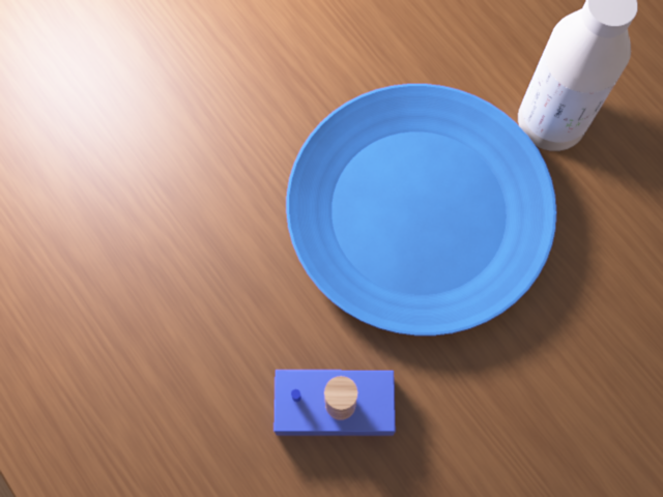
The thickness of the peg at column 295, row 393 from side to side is 6 mm.
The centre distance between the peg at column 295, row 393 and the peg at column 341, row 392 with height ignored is 30 mm.
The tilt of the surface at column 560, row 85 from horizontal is 90°.
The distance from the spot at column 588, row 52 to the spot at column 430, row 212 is 162 mm.
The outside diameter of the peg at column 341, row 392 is 20 mm.
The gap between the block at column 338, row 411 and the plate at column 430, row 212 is 27 mm.
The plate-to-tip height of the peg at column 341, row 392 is 50 mm.
